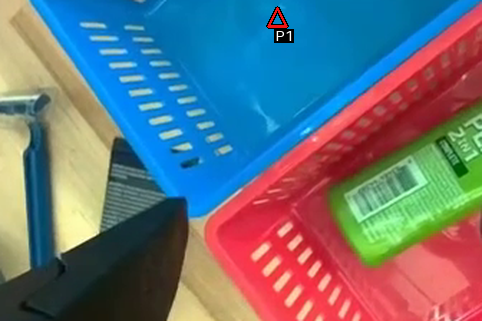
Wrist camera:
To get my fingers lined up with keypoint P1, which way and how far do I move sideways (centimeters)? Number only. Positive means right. -2.2
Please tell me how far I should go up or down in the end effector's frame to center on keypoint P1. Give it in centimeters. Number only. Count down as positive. -3.4
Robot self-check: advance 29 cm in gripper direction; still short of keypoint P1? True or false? false
